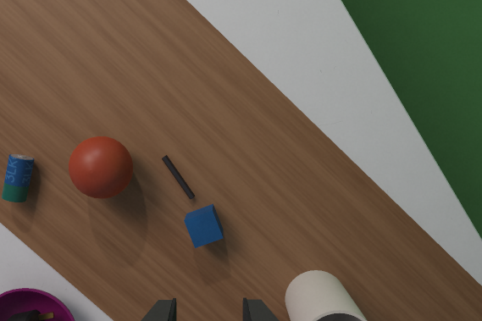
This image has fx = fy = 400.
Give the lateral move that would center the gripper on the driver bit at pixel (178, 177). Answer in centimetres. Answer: 3.5 centimetres to the left
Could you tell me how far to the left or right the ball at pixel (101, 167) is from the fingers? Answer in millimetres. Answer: 107 millimetres to the left
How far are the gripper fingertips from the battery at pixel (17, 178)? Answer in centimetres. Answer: approx. 37.4 centimetres
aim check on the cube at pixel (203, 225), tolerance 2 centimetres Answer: no
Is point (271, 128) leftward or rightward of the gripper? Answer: right
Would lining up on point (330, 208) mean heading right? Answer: yes
